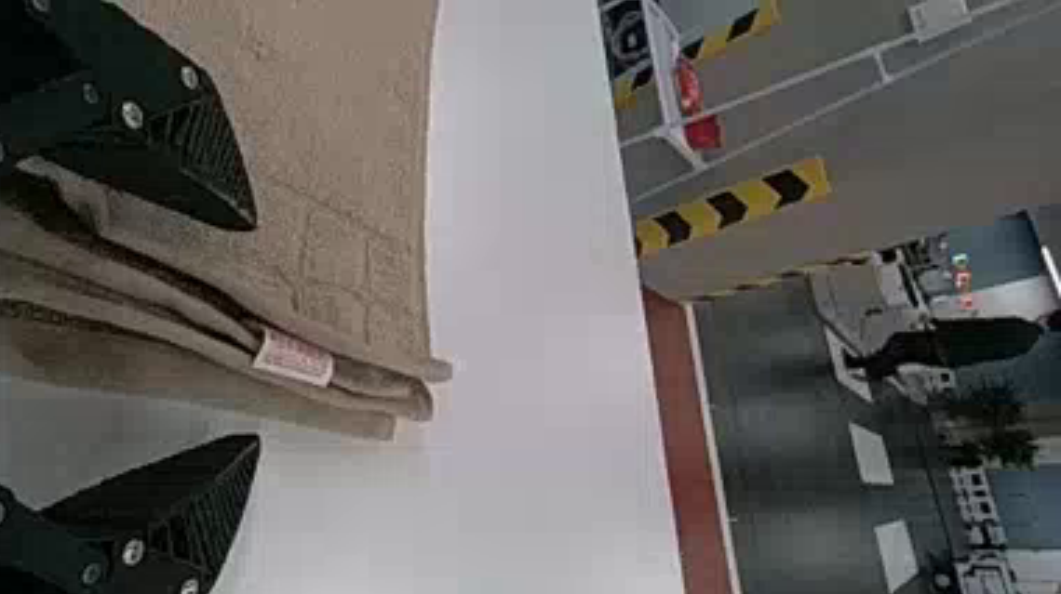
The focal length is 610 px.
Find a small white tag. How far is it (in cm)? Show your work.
Position in the image: (294, 358)
Edge pixels: (261, 348), (329, 372)
Span in pixels = √((329 - 261)² + (372 - 348)²) = 72 px
Actual span ≈ 2.7 cm
Distance = focal length × actual span / span in pixels = 610 × 2.7 / 72 = 22.9 cm
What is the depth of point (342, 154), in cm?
26.6
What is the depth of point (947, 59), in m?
1.663
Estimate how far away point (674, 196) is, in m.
2.125
